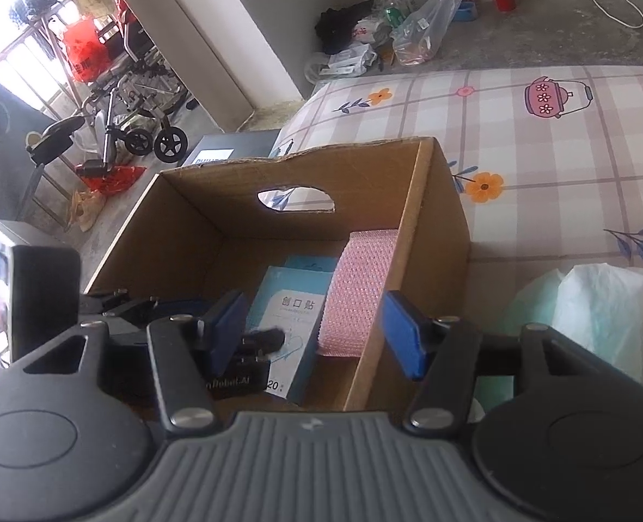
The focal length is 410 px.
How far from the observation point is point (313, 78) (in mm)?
1515

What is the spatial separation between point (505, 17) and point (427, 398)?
5.498 feet

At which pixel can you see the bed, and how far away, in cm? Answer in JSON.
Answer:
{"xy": [579, 134], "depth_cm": 32.7}

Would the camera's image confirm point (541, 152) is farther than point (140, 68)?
No

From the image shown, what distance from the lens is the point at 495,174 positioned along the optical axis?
35.7 cm

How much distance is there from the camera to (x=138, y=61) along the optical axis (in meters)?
1.546

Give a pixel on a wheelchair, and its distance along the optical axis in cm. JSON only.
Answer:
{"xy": [127, 112], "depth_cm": 170.8}

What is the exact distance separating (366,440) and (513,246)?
29.6 centimetres

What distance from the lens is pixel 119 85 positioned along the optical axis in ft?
5.172

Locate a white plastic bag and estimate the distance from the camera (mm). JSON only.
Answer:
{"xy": [623, 324], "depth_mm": 146}

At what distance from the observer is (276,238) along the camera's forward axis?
42.5cm

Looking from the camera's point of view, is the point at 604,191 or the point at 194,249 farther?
the point at 194,249

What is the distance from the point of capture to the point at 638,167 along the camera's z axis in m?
0.277

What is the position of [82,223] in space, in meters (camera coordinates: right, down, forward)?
(-1.265, -0.164, 1.875)

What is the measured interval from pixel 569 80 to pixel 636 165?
149mm

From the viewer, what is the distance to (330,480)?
49mm

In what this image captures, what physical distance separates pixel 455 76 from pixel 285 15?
4.046ft

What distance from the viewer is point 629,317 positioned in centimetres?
14.6

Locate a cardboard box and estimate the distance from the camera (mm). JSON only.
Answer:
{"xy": [438, 221], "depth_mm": 252}

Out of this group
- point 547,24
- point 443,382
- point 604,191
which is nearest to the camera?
point 443,382

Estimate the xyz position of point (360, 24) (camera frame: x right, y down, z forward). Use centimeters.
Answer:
(16.6, -97.3, 146.4)
